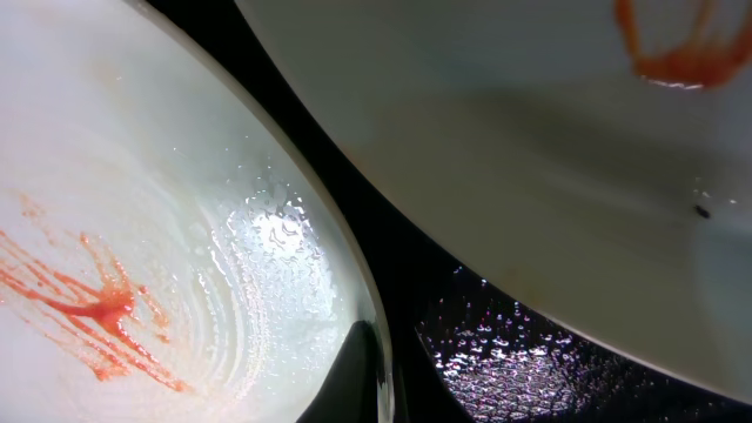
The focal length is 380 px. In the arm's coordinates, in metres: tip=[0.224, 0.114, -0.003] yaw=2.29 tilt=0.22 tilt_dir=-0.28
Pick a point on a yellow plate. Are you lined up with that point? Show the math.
Yellow plate: at (530, 153)
Where the gripper would land: (375, 332)
Error right in the picture ~ 0.029 m
Error up in the picture ~ 0.052 m
Picture right, in the arm's axes = (cos(yaw), sin(yaw)) = (cos(2.29), sin(2.29)) = (-0.659, 0.752)
Picture up, in the arm's axes = (-sin(yaw), cos(yaw)) = (-0.752, -0.659)
Move = error right * picture right + error up * picture up = 0.029 * (-0.659, 0.752) + 0.052 * (-0.752, -0.659) = (-0.058, -0.012) m
Target = tip + move = (0.224, 0.114) + (-0.058, -0.012) = (0.166, 0.102) m
Distance to move = sqrt((-0.058)**2 + (-0.012)**2) = 0.059 m
Lined up (within 0.02 m)? 0.059 >= 0.02, so no
